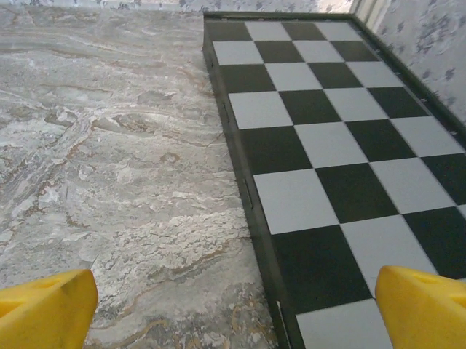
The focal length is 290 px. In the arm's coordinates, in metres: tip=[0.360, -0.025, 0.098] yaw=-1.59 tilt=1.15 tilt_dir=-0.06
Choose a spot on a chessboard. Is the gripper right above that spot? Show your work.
Chessboard: at (328, 145)
Going straight down, the gripper lands at: (223, 334)
Gap right in the image ~ 0.067 m
Gap up in the image ~ 0.106 m
Image right, in the arm's axes = (cos(yaw), sin(yaw)) = (cos(-1.59), sin(-1.59)) = (-0.019, -1.000)
Image up, in the arm's axes = (-sin(yaw), cos(yaw)) = (1.000, -0.019)
Move = gap right * image right + gap up * image up = 0.067 * (-0.019, -1.000) + 0.106 * (1.000, -0.019) = (0.105, -0.069) m
Target = tip + move = (0.360, -0.025) + (0.105, -0.069) = (0.465, -0.094) m
Length of the move = sqrt(0.105**2 + (-0.069)**2) = 0.126 m
Lined up (within 0.02 m)? 0.126 >= 0.02, so no
